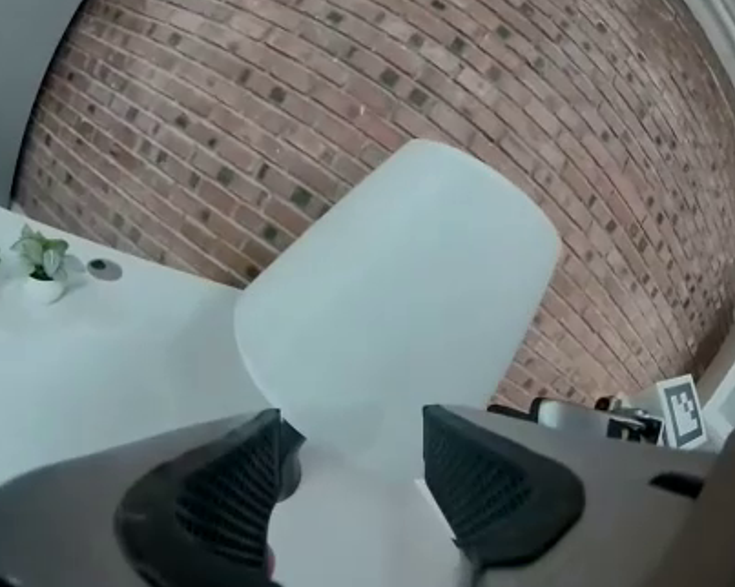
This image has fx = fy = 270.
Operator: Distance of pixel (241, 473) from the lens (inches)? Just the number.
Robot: 2.5
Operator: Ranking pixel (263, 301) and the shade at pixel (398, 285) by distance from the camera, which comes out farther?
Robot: pixel (263, 301)
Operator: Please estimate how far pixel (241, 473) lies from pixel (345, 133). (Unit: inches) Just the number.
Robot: 26.3
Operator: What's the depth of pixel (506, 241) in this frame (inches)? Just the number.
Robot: 5.5
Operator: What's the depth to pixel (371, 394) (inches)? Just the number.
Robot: 5.7
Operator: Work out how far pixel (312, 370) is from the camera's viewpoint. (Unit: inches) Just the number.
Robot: 5.6
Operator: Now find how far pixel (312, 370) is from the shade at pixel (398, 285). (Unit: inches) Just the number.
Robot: 2.5
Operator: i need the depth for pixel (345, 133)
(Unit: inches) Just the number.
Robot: 22.9
